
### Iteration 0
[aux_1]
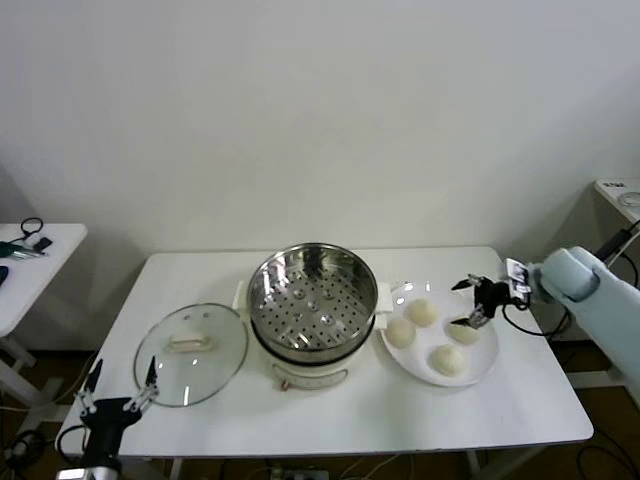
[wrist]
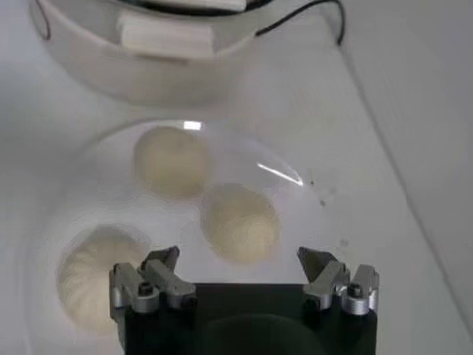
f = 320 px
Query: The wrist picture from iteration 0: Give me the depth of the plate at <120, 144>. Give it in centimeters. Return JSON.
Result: {"answer_cm": 33.5}

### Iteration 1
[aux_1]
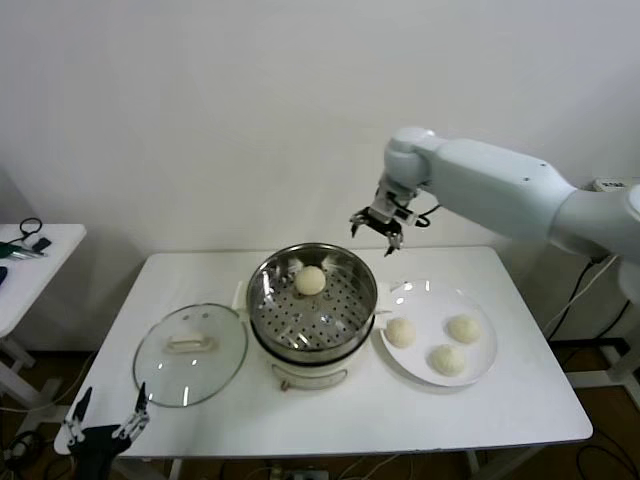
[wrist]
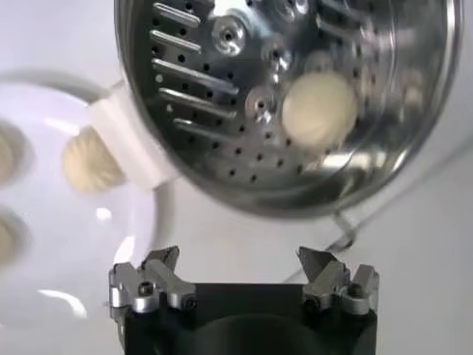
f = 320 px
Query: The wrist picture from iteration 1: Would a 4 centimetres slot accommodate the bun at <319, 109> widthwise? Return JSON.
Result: {"answer": false}
